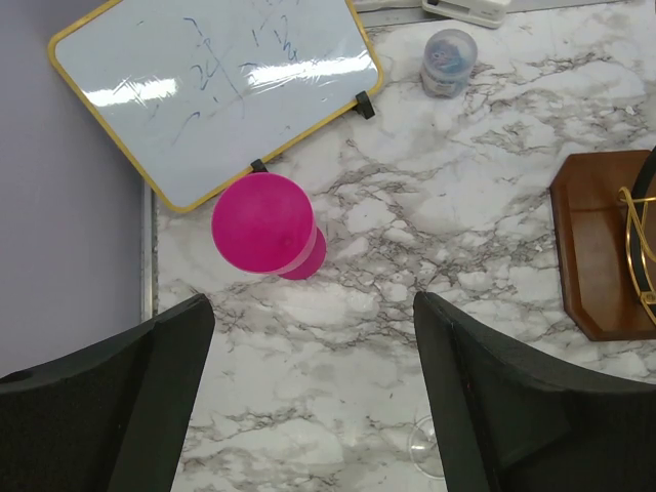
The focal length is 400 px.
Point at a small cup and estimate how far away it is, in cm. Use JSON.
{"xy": [452, 50], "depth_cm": 44.9}
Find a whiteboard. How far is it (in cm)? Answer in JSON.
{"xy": [203, 87], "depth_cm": 43.3}
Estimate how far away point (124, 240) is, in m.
0.486
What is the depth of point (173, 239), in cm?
49.8
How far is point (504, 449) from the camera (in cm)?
7.5
